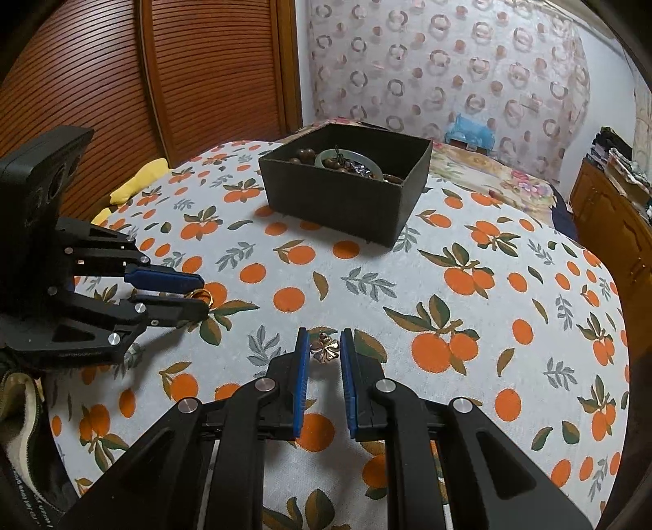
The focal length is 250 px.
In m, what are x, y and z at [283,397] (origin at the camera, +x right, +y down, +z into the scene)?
(-0.014, 0.041, 0.076)

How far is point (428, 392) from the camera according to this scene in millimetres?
120

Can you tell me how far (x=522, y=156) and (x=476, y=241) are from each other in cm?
196.2

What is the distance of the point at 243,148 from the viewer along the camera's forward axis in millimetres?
383

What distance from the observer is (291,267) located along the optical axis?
189mm

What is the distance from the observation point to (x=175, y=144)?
2.414ft

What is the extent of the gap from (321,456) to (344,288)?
108 millimetres

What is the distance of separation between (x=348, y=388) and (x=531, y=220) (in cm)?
29.1

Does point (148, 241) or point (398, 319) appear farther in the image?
point (148, 241)

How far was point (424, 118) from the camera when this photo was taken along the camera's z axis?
1.592 m

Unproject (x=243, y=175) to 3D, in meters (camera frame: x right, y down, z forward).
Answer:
(-0.107, -0.132, 0.304)

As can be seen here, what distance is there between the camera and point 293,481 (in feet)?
0.306

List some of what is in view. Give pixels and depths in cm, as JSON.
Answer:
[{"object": "clover charm", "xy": [324, 347], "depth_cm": 13.2}]

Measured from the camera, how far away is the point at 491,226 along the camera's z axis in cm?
21.2

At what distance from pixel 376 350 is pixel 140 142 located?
1000 millimetres

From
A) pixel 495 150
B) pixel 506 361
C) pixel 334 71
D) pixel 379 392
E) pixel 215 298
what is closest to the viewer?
pixel 379 392

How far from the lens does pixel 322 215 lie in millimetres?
209

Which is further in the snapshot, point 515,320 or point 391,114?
point 391,114
